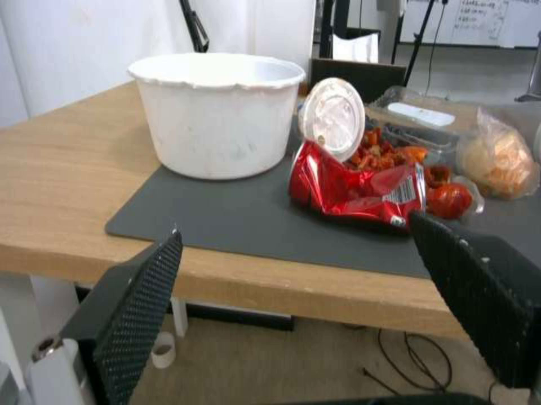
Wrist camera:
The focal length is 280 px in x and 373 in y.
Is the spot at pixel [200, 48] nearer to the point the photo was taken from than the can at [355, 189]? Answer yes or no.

No.

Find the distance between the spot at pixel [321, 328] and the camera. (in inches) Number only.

46.6

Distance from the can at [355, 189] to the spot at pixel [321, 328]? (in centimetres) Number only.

97.3

